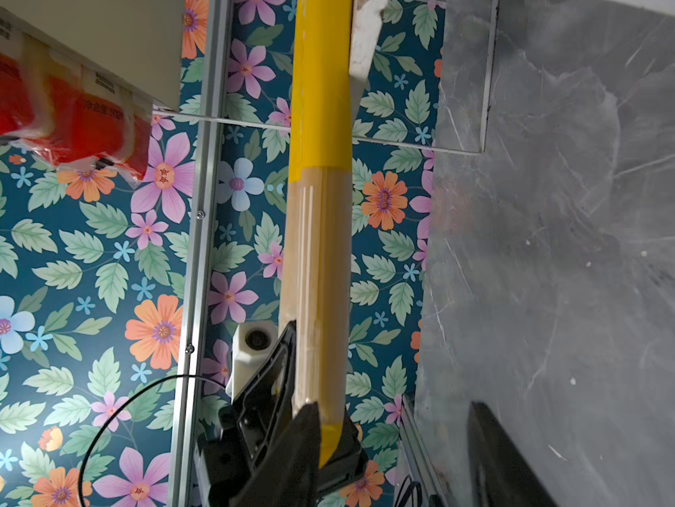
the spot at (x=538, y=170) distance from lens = 25.1 centimeters.
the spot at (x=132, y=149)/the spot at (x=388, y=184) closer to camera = The spot at (x=132, y=149).
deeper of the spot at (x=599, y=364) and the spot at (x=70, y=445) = The spot at (x=70, y=445).
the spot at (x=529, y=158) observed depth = 26.6 centimeters.
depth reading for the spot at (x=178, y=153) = 62.7 centimeters.
